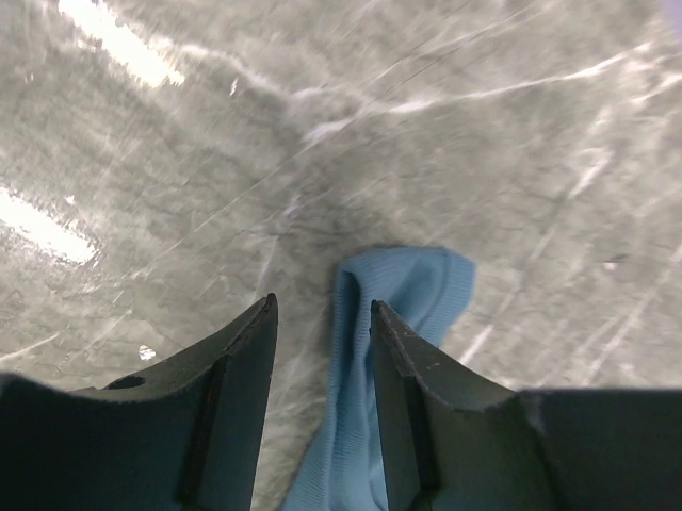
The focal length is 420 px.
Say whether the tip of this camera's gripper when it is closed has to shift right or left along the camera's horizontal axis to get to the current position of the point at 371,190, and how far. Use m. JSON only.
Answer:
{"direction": "right", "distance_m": 0.020}

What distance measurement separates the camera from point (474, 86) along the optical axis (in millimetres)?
182

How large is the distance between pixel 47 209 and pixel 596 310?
0.933 feet

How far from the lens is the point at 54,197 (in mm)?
149

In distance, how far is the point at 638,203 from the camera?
0.233 meters

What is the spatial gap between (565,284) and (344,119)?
0.160 m

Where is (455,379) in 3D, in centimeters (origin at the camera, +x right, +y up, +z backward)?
(2.2, -2.3, -8.0)

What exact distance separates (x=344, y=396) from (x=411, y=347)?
4.90 inches

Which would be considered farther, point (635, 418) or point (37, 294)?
point (37, 294)

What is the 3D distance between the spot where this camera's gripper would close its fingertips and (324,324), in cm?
5.1

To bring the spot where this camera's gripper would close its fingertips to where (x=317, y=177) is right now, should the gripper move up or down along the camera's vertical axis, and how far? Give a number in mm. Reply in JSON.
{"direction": "up", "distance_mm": 52}

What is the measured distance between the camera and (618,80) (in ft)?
0.665

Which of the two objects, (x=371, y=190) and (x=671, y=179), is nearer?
(x=371, y=190)

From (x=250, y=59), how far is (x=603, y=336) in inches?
10.14

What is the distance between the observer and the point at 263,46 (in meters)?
0.153

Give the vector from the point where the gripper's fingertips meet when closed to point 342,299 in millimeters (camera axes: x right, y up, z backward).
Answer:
(7, -2, -46)

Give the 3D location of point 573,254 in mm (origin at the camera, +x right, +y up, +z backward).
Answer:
(131, 2, -231)

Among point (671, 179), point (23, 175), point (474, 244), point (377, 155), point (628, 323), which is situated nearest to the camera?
point (23, 175)

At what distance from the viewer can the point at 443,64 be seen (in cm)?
17.5

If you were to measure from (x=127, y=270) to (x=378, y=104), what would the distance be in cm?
12.2

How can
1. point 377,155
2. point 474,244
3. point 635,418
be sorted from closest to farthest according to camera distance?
1. point 635,418
2. point 377,155
3. point 474,244

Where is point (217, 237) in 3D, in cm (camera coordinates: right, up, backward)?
(-5.0, 0.8, -17.1)

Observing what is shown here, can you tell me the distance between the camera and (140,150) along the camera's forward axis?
0.500 ft

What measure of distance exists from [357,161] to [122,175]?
0.302ft

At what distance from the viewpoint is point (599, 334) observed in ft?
0.848

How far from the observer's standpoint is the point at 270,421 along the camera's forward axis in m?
0.207
